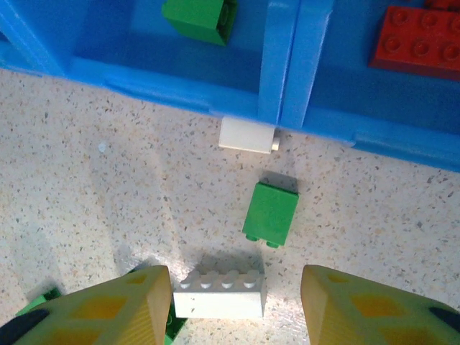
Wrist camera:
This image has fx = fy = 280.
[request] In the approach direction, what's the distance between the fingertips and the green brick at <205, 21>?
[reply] 138mm
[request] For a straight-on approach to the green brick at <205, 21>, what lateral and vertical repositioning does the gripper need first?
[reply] left by 19mm, up by 82mm
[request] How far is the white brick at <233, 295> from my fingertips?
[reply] 110mm
